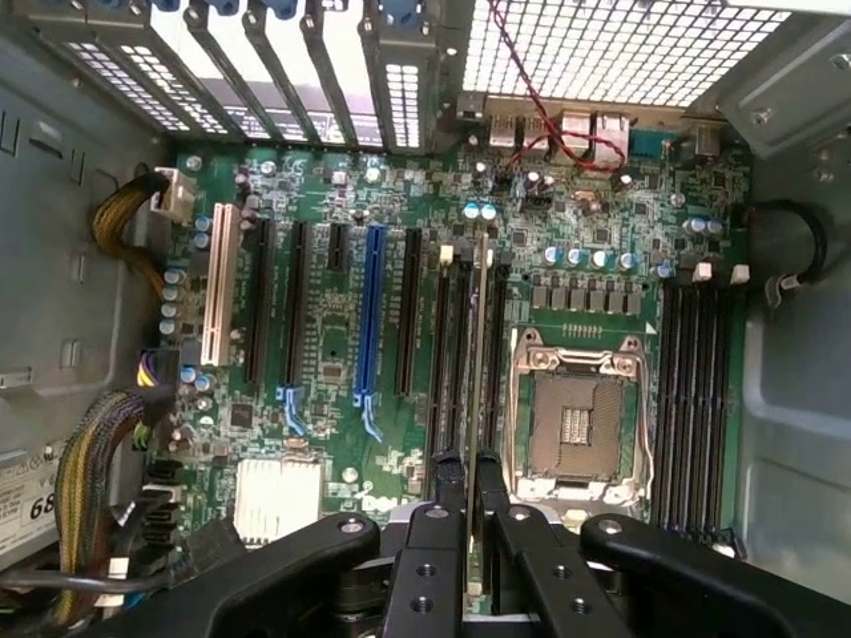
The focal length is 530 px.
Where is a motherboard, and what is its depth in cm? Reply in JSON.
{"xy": [329, 291], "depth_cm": 28.8}
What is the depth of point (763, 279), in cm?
27.6
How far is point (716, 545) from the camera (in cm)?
27.0
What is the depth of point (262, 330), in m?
0.28
